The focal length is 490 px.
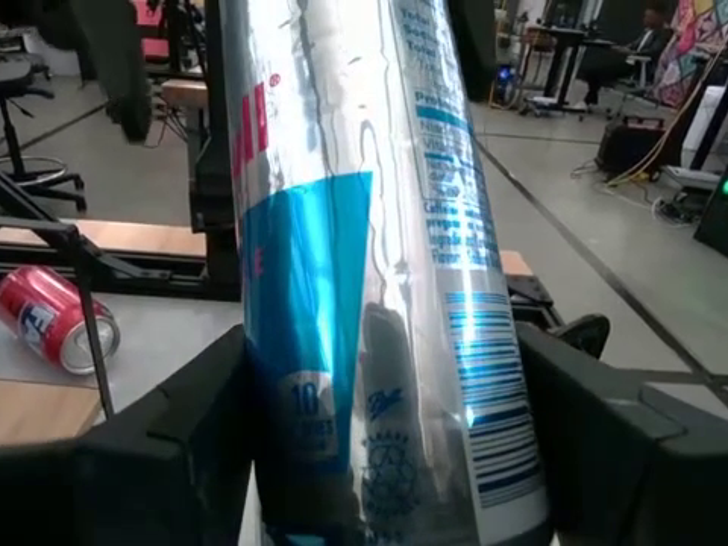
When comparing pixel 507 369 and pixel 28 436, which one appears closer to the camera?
pixel 507 369

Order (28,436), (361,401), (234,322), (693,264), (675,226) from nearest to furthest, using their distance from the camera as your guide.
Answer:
(361,401) → (28,436) → (234,322) → (693,264) → (675,226)

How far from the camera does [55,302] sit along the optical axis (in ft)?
1.352

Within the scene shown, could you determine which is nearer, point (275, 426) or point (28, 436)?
point (275, 426)

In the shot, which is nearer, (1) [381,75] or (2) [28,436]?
(1) [381,75]

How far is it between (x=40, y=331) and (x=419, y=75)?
42.9 centimetres

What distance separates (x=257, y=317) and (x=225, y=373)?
12 mm

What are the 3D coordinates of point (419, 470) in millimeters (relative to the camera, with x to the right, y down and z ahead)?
(8, 30, 75)

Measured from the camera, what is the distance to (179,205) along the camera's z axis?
2.579 m

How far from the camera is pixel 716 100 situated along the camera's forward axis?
3.699 m

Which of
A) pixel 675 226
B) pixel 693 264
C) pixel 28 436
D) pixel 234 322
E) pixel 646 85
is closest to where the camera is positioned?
pixel 28 436

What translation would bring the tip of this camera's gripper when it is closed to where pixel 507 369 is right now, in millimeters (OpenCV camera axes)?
(20, -2, -25)

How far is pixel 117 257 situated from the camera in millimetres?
608

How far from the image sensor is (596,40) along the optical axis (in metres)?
4.524

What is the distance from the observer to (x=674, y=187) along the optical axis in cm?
386.2

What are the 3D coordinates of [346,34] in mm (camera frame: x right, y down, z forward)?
(-3, -45, 91)

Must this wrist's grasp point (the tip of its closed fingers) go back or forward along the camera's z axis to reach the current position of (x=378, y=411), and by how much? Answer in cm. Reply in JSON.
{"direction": "back", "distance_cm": 3.3}

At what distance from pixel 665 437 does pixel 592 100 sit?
569.2cm

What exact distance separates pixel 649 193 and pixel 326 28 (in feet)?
15.068

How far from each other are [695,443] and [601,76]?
17.798 ft

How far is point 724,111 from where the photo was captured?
143.91 inches

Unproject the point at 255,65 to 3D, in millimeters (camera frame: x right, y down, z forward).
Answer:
(-22, -41, 96)

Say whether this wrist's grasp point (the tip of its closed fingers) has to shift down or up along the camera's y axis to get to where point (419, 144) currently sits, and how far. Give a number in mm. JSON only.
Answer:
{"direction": "up", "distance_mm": 42}

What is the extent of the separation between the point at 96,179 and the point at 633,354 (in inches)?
114.10

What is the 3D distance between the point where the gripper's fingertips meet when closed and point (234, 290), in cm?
48.7

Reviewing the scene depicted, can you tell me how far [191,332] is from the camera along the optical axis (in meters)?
0.512

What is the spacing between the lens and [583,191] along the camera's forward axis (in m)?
3.940
